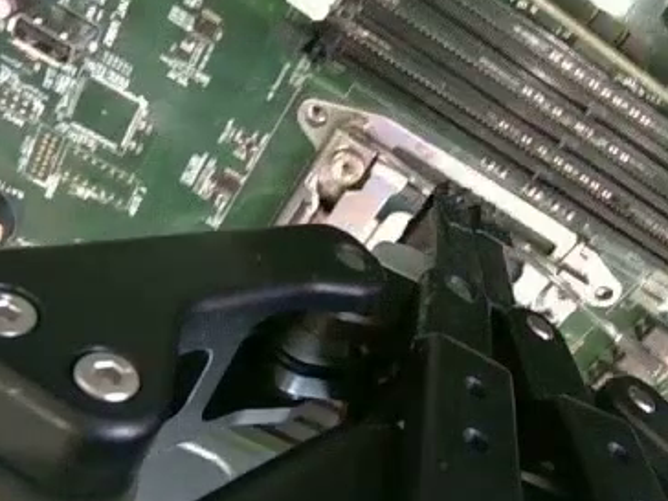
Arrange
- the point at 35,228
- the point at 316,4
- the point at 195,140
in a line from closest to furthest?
the point at 316,4 → the point at 195,140 → the point at 35,228

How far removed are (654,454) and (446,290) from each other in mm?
40

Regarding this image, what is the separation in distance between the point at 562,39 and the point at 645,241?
6.1 cm

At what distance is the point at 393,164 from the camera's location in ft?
0.603

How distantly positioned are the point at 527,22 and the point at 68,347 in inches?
5.06

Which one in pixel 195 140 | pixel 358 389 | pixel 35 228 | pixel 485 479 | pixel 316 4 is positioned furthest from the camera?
pixel 35 228

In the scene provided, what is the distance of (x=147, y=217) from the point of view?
20.6 centimetres

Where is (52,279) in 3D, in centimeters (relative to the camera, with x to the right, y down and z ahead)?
(-3.0, 0.3, 8.0)

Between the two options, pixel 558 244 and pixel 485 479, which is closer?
pixel 485 479

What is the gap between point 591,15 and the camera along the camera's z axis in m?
0.162

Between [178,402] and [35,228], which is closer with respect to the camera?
[178,402]

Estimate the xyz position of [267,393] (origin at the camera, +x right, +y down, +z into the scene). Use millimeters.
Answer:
(-10, 21, 106)

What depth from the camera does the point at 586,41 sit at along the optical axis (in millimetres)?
163

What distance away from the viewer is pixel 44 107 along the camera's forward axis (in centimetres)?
19.3

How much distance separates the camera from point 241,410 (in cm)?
10.4

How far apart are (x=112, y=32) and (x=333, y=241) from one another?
0.099 metres

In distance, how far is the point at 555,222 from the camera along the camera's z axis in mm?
189

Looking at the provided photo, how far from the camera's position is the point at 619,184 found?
0.182 m

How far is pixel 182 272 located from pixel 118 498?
29 millimetres

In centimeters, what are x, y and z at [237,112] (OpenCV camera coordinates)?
(-2.4, -3.4, 18.6)

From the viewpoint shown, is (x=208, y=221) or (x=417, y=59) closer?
(x=417, y=59)

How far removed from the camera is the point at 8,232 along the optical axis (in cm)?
21.1

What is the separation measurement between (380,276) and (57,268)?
47 mm
